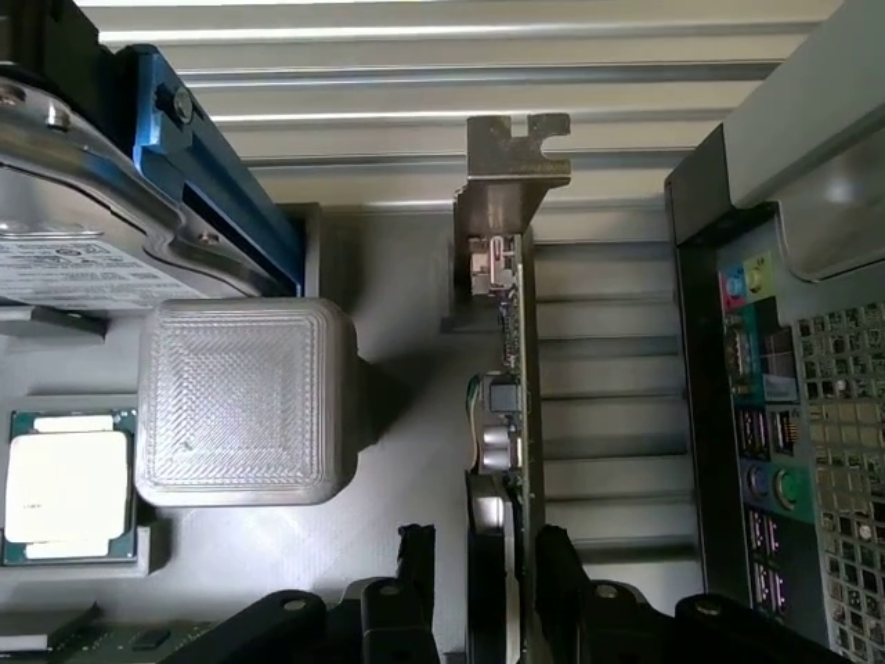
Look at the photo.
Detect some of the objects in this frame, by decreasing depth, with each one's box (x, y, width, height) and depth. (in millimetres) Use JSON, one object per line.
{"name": "CPU processor", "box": [3, 408, 134, 158], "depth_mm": 190}
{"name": "computer case", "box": [665, 0, 220, 663], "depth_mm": 170}
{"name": "hard drive", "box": [0, 0, 304, 313], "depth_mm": 95}
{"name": "clear plastic box", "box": [136, 299, 230, 207], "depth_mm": 72}

